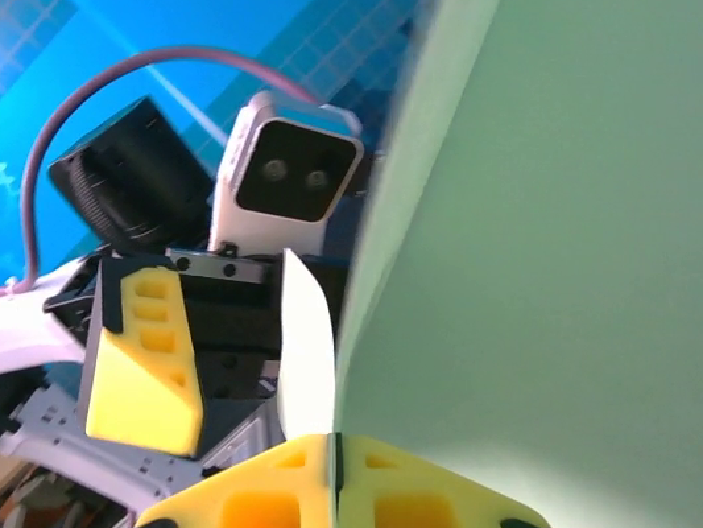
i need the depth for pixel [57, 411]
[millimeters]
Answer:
Maybe 466 millimeters.
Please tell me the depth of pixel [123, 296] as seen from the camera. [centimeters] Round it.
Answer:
16 centimeters, roughly.
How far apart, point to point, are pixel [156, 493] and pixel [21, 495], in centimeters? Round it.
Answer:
It comes to 211 centimeters.
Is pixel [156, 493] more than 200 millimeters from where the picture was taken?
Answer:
yes
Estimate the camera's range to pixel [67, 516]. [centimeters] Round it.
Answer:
That's 216 centimeters.
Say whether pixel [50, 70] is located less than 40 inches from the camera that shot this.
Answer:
yes
